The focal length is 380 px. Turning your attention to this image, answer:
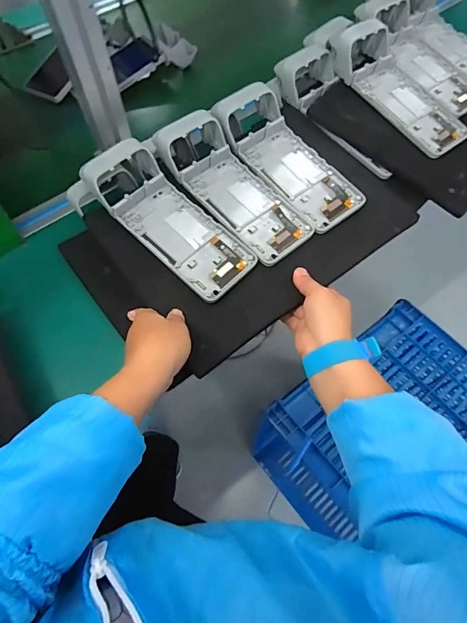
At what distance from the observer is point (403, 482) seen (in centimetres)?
29.3

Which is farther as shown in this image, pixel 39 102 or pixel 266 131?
pixel 39 102

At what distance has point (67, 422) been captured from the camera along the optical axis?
0.268 metres

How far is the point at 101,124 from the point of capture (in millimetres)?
475

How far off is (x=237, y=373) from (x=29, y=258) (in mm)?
848

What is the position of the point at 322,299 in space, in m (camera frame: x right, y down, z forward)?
(0.089, -0.012, 0.385)

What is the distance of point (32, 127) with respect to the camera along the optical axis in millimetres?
622

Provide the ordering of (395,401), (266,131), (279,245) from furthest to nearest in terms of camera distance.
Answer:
(266,131), (279,245), (395,401)

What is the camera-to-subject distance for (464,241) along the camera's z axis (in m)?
1.532

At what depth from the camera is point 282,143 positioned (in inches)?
20.41

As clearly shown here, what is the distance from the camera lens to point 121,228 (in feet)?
1.488

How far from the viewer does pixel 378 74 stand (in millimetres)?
565

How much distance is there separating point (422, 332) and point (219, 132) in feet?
1.871

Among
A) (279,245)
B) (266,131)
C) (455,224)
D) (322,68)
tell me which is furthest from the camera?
(455,224)

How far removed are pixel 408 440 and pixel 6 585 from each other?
0.956 ft

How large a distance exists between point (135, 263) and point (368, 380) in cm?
28.2

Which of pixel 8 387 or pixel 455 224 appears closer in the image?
pixel 8 387

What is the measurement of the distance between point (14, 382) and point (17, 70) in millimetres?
709

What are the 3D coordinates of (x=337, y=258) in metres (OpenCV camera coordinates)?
(0.123, -0.063, 0.453)

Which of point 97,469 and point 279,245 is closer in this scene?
point 97,469

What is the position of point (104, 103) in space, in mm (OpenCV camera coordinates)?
(-154, -248, 458)

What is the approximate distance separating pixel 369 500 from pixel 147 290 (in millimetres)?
299

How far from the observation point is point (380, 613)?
0.610 feet
